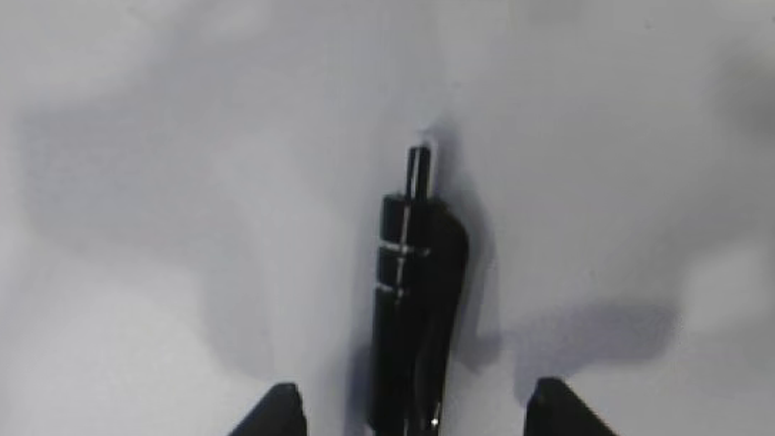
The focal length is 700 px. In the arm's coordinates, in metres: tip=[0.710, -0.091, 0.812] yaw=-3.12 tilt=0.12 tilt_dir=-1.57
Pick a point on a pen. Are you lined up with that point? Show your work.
Pen: at (423, 252)
Spot straight below the gripper: (411, 394)
Gap right in the picture ≈ 0.002 m
Gap up in the picture ≈ 0.026 m
Picture right, in the arm's axes = (cos(yaw), sin(yaw)) = (cos(-3.12), sin(-3.12)) = (-1.000, -0.022)
Picture up, in the arm's axes = (-sin(yaw), cos(yaw)) = (0.022, -1.000)
Move = gap right * picture right + gap up * picture up = 0.002 * (-1.000, -0.022) + 0.026 * (0.022, -1.000) = (-0.001, -0.026) m
New position = tip + move = (0.710, -0.091) + (-0.001, -0.026) = (0.709, -0.117) m
Distance to move = sqrt((-0.001)^2 + (-0.026)^2) = 0.026 m
Lined up (within 0.02 m)? 0.026 >= 0.02, so no
